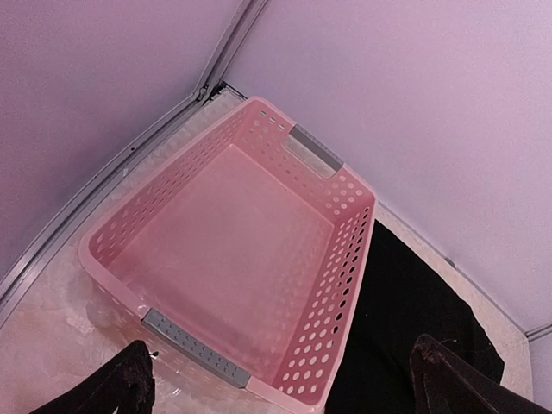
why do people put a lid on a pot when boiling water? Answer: a lid keeps the heat in so the water boils faster.
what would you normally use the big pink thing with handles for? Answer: it's normally used for holding and carrying things like laundry.
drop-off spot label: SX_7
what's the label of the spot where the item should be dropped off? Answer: the drop-off spot is labelled SX_7.
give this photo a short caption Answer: empty pink basket in a corner
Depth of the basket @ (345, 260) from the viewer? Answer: About 13.3 in
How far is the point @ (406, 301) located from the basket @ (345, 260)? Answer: About 7.2 in
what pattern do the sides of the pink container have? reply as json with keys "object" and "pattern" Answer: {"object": "pink container", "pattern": "rows of small holes"}
